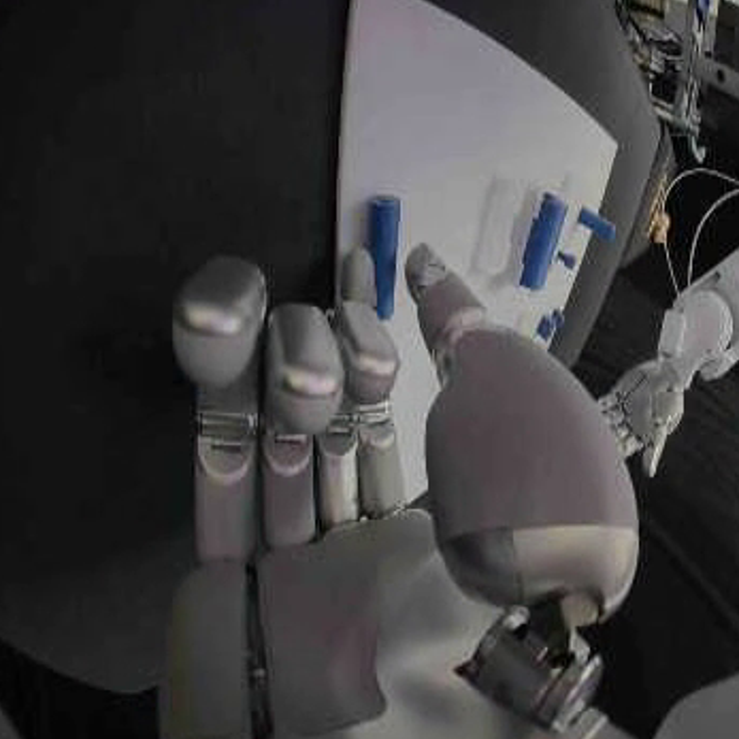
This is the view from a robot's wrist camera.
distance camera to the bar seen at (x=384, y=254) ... 5 inches
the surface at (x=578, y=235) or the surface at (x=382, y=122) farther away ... the surface at (x=578, y=235)
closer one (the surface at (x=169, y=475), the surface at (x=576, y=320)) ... the surface at (x=169, y=475)
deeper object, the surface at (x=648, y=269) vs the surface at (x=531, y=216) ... the surface at (x=648, y=269)
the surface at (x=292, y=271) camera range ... 5 inches
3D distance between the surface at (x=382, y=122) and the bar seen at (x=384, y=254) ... 2 inches
